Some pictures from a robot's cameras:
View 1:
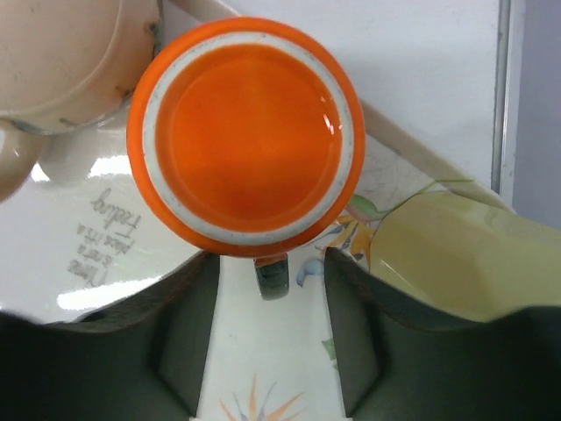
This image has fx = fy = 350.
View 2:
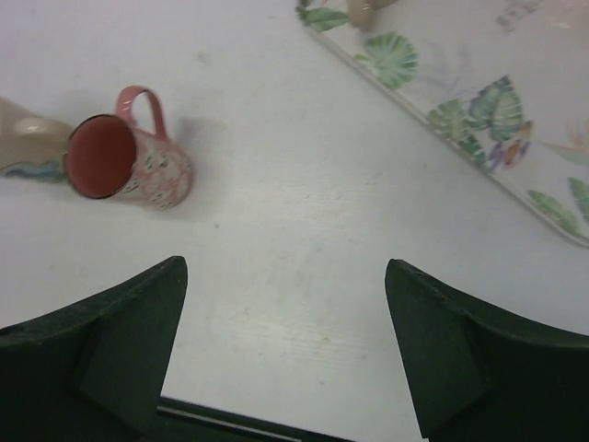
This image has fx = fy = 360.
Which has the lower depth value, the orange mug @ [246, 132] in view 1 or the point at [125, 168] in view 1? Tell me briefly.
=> Going with the orange mug @ [246, 132] in view 1.
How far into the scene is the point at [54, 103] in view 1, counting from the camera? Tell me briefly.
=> Around 0.12 m.
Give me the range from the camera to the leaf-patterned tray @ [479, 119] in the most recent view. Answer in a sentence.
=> The camera is 0.39 m from the leaf-patterned tray @ [479, 119] in the most recent view.
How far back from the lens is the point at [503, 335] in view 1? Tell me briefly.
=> Close to 0.04 m.
